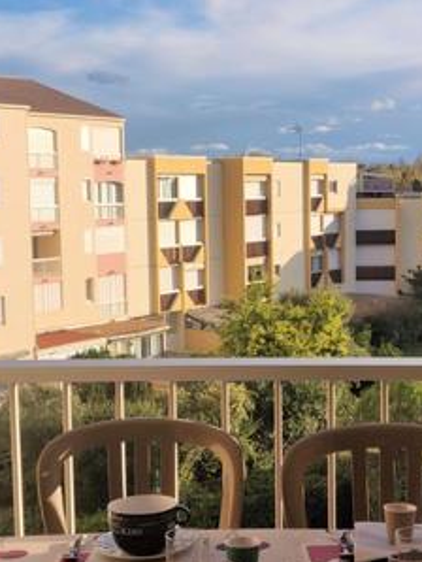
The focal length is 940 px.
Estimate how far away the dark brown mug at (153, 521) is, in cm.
138.5
